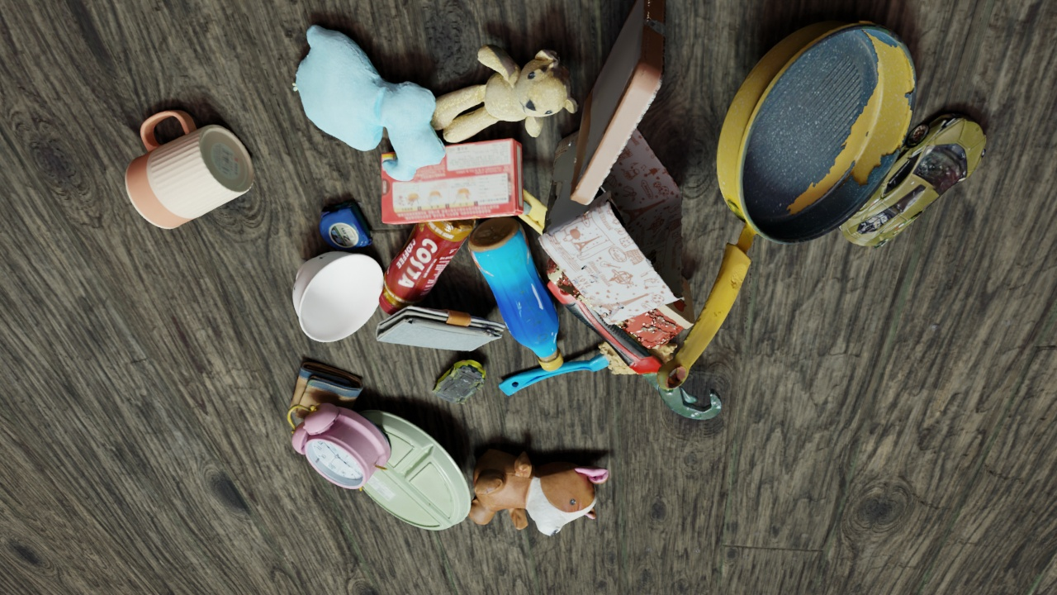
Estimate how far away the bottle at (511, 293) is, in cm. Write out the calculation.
Edge pixels: (487, 219), (550, 370)
True size across the view ≈ 19.4 cm
Apparent size = √((550 − 487)² + (370 − 219)²) = 164 px
Focal length ≈ 760 px
Distance = focal length × true size ÷ apparent size = 760 × 19.4 ÷ 164 = 89.9 cm
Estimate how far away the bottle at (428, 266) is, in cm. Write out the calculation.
Edge pixels: (456, 220), (389, 314)
True size across the view ≈ 13.4 cm
Apparent size = √((456 − 389)² + (314 − 220)²) = 115 px
Distance = focal length × true size ÷ apparent size = 760 × 13.4 ÷ 115 = 88.6 cm
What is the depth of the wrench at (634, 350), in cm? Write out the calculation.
Edge pixels: (546, 285), (721, 406)
True size across the view ≈ 25.5 cm
Apparent size = √((721 − 546)² + (406 − 285)²) = 213 px
Distance = focal length × true size ÷ apparent size = 760 × 25.5 ÷ 213 = 91.0 cm
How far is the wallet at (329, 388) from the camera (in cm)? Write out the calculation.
Edge pixels: (311, 360), (291, 426)
True size across the view ≈ 10.0 cm
Apparent size = √((311 − 291)² + (426 − 360)²) = 69 px
Distance = focal length × true size ÷ apparent size = 760 × 10.0 ÷ 69 = 110.1 cm
